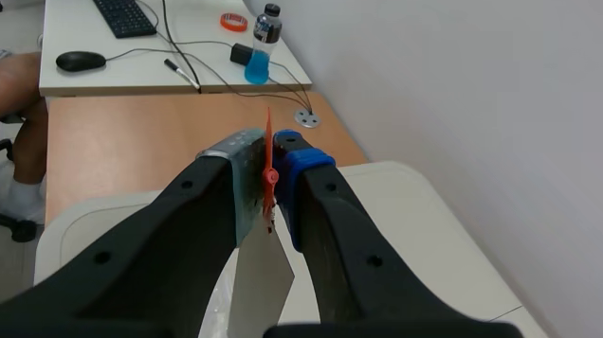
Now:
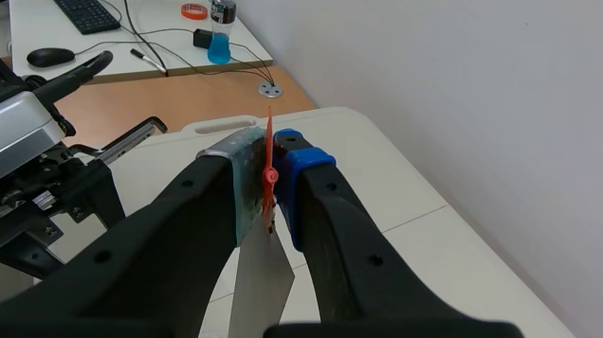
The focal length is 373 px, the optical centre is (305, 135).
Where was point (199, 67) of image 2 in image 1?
[234, 86]
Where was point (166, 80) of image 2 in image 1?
[198, 98]
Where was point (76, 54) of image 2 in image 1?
[107, 60]
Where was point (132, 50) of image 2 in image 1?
[166, 60]
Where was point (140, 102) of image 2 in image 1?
[169, 121]
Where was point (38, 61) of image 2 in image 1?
[67, 64]
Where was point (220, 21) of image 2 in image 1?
[263, 40]
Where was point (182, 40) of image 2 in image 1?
[219, 54]
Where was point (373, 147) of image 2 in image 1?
[432, 218]
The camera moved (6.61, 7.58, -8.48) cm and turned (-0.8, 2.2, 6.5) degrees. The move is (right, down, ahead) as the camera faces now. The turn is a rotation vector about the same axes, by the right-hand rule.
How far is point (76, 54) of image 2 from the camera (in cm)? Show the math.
Match in image 1: (107, 60)
Lens distortion: small
Corrected for the turn = (107, 60) rotated by (0.8, -2.2, -6.5) degrees = (80, 77)
Shift in y = 77 - 54 = 23 px
Pixels from centre = 77 - 135 = -58 px
Depth = (focal length * move down - pixels from centre * move ahead) / shift = (373 * 7.58 - (-58) * (-8.48)) / 23 = (2827.34 - 491.84) / 23 = 2335.5 / 23 = 101.5 cm
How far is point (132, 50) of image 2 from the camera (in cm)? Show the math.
Match in image 1: (166, 60)
Lens distortion: small
Corrected for the turn = (166, 60) rotated by (0.8, -2.2, -6.5) degrees = (141, 71)
Shift in y = 71 - 50 = 21 px
Pixels from centre = 71 - 135 = -64 px
Depth = (focal length * move down - pixels from centre * move ahead) / shift = (373 * 7.58 - (-64) * (-8.48)) / 21 = (2827.34 - 542.72) / 21 = 2284.62 / 21 = 108.8 cm
